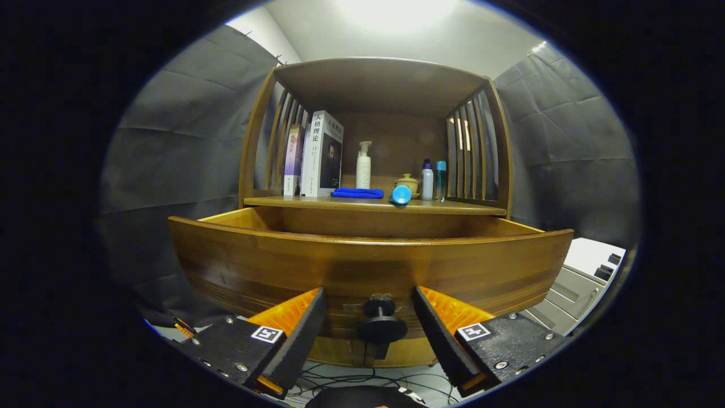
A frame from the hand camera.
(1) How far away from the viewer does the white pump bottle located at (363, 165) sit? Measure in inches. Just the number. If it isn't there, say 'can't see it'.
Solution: 21.4
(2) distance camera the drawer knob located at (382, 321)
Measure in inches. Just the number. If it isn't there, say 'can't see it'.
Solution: 4.2
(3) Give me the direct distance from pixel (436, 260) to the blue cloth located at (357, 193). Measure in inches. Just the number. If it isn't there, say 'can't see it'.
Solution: 15.4
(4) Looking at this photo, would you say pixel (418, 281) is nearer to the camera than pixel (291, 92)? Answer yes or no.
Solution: Yes
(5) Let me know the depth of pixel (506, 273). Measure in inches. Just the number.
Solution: 5.6
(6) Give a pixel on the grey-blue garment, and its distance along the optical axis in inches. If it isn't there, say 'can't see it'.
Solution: can't see it
